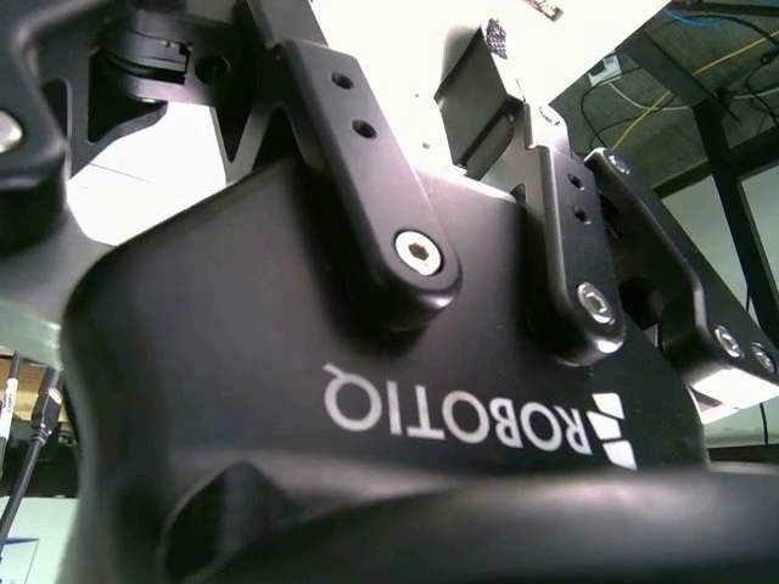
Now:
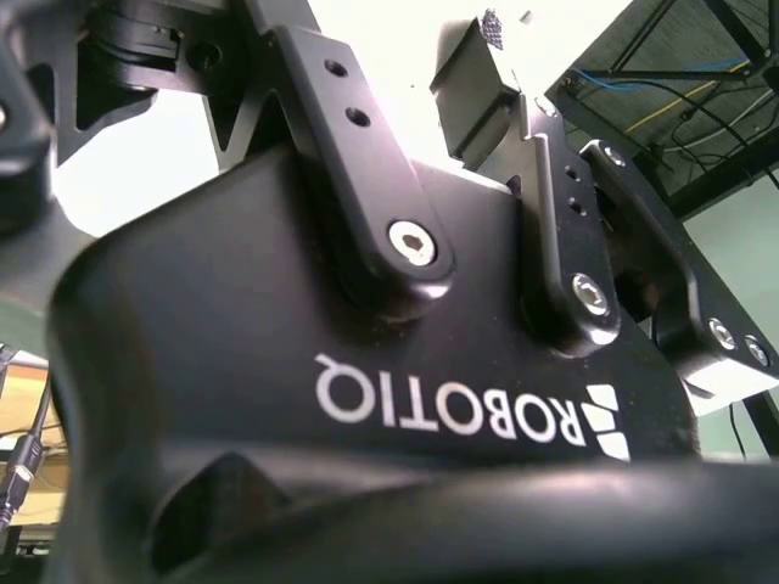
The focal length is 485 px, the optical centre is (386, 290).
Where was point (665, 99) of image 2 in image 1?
[746, 38]
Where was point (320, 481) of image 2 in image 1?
moved
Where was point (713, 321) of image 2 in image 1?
moved
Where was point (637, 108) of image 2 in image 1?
[710, 48]
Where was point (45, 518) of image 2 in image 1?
hidden
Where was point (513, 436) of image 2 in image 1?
moved
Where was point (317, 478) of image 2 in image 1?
moved
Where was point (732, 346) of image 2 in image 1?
moved
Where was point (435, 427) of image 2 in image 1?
moved
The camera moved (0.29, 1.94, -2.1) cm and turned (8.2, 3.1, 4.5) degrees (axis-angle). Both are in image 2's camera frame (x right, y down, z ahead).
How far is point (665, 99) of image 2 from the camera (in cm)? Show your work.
In image 1: (746, 38)
Lens distortion: small
With the camera's turn undone = (746, 38) rotated by (-8.2, -3.1, -4.5) degrees = (670, 104)
Disparity in x = 670 − 665 = 5 px, too small to triangulate
Depth by eye ≈ 134.7 cm
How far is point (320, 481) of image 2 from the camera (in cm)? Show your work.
In image 1: it moved, so can't triangulate
Depth by eye ≈ 5.9 cm
